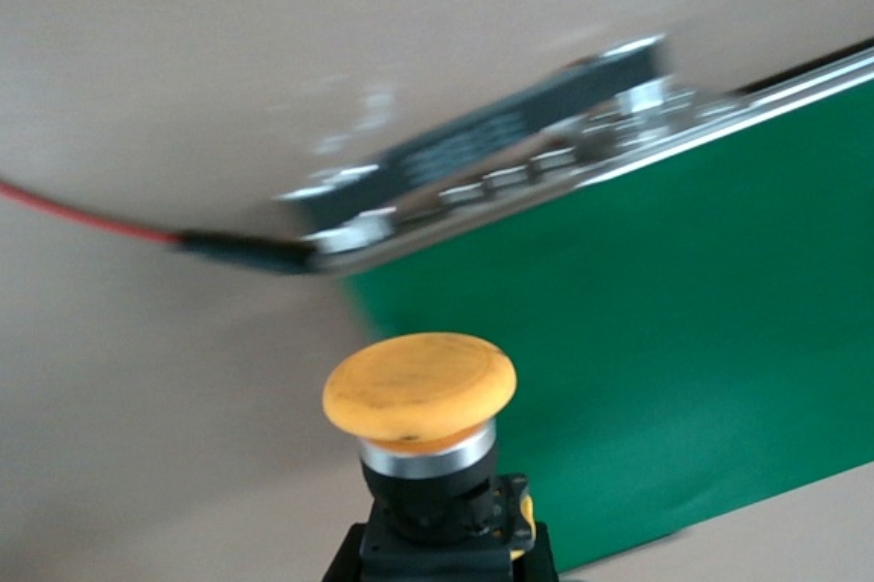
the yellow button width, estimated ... 3.6 cm
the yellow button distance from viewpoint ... 11.1 cm
